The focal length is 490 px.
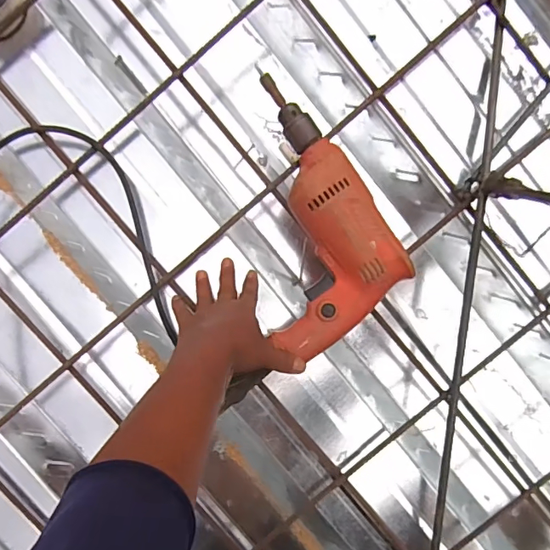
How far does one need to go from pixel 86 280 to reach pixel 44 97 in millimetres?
203

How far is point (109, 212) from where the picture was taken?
543 millimetres

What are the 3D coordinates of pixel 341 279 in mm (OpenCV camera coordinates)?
(67, 7, 506)

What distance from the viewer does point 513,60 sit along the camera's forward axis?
0.64 meters

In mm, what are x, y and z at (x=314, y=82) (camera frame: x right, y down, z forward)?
(44, -220, 610)

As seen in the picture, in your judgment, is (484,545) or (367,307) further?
(484,545)

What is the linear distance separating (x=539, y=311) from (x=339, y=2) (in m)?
0.41

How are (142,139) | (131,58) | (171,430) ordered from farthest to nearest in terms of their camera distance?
(131,58), (142,139), (171,430)

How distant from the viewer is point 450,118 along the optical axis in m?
0.60

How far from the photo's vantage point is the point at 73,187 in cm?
55.0

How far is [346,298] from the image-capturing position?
1.651 ft

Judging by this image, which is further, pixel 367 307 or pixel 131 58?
pixel 131 58

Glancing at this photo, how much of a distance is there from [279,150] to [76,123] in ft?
0.77

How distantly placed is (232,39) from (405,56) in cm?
19.9

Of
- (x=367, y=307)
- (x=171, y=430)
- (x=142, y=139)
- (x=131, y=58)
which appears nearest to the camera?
(x=171, y=430)

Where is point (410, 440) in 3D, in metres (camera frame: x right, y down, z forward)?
(0.174, 0.216, 0.615)

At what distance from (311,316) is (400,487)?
0.26m

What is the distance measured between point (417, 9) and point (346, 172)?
0.708ft

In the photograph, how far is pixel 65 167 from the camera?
54.3 centimetres

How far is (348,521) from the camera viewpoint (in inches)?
21.82

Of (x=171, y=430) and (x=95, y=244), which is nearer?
(x=171, y=430)

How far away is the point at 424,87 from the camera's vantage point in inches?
23.58

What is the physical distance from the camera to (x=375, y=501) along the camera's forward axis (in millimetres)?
570
